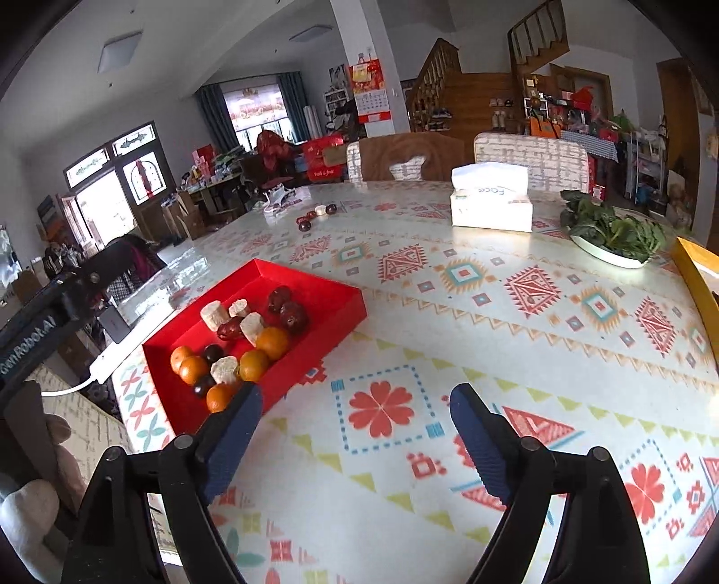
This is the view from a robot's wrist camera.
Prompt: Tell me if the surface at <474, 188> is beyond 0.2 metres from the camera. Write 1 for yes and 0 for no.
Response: 1

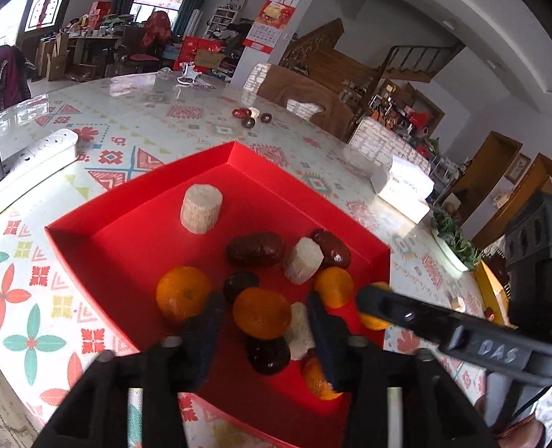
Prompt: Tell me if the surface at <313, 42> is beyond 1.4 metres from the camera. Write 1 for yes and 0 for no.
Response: 1

